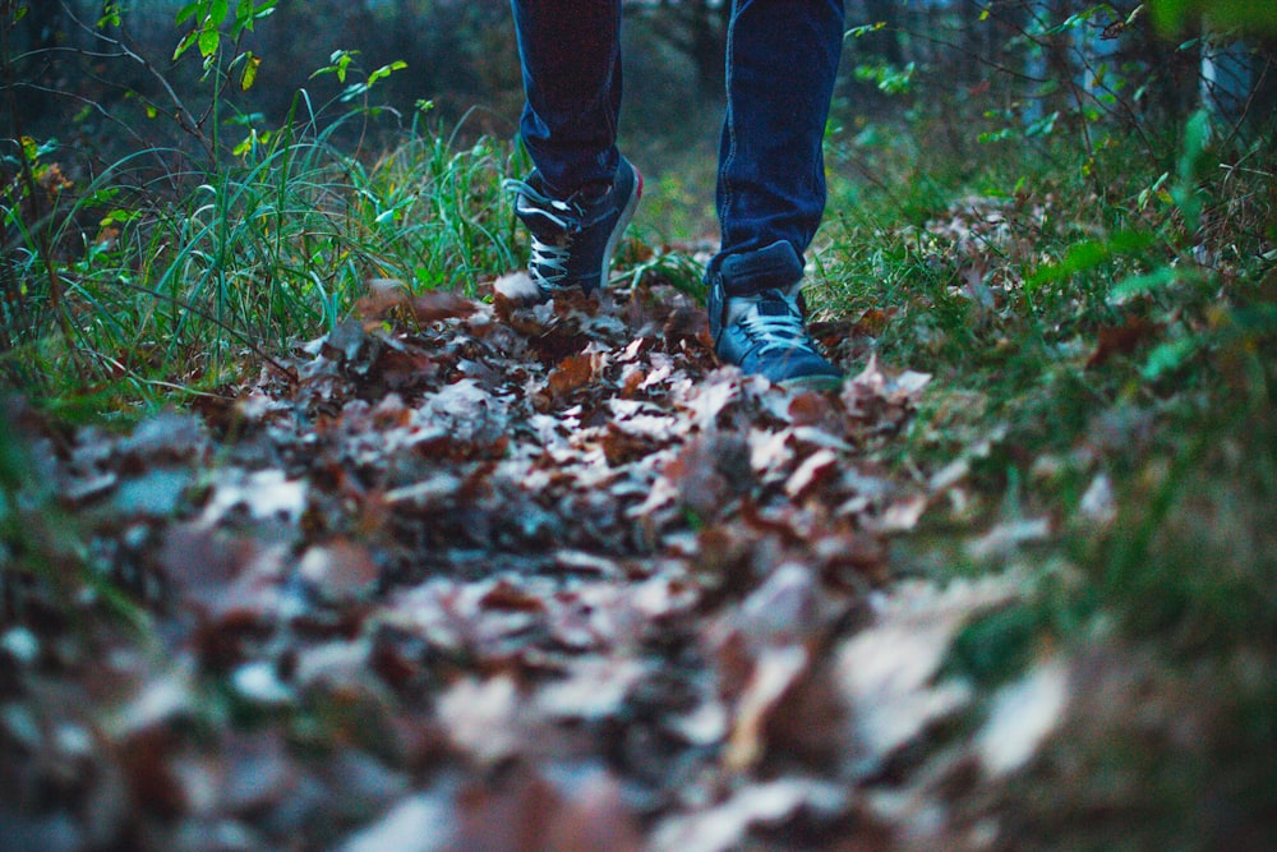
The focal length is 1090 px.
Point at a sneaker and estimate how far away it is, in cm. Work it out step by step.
Pixel: (766, 319)
Edge pixels: (733, 256), (802, 387)
Size in the image = √((802 - 733)² + (387 - 256)²) = 148 px
Actual size ≈ 17.4 cm
Distance from the camera = focal length × actual size / size in the image = 1090 × 17.4 / 148 = 128.1 cm
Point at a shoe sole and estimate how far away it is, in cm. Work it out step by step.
Pixel: (619, 228)
Edge pixels: (599, 290), (637, 167)
Size in the image = √((637 - 599)² + (290 - 167)²) = 129 px
Actual size ≈ 18.6 cm
Distance from the camera = focal length × actual size / size in the image = 1090 × 18.6 / 129 = 157.2 cm
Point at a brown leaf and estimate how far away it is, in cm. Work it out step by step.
Pixel: (340, 571)
Edge pixels: (298, 563), (379, 578)
Size in the image = √((379 - 298)² + (578 - 563)²) = 82 px
Actual size ≈ 6.2 cm
Distance from the camera = focal length × actual size / size in the image = 1090 × 6.2 / 82 = 82.4 cm
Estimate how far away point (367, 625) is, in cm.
78.0
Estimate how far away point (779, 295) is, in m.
1.29
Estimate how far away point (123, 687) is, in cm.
68.6
